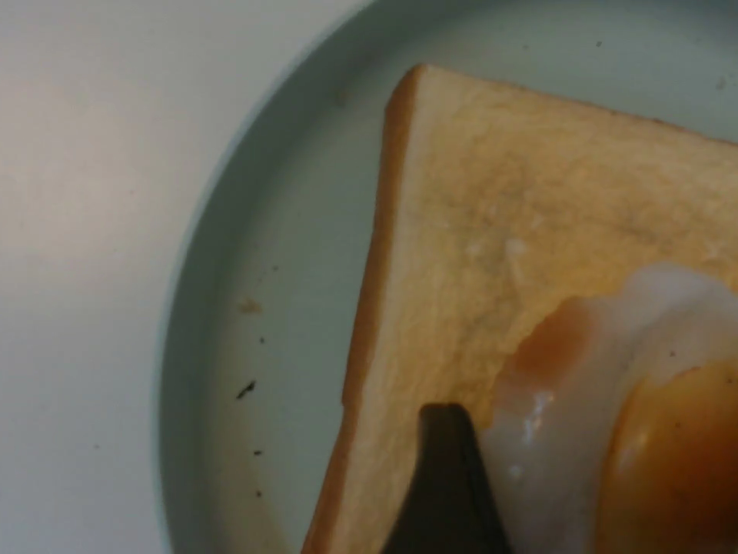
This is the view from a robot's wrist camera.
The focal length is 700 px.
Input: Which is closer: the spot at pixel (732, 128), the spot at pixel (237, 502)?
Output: The spot at pixel (237, 502), I think.
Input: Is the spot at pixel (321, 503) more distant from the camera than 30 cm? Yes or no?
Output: No.
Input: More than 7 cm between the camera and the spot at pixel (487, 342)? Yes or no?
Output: Yes.
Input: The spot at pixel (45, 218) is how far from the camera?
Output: The depth is 13.9 cm.
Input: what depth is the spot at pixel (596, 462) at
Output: Depth: 10.7 cm.
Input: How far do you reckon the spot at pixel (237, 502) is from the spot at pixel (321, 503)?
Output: Just about 1.7 cm.
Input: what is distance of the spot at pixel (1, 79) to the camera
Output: I'd estimate 14.1 cm.
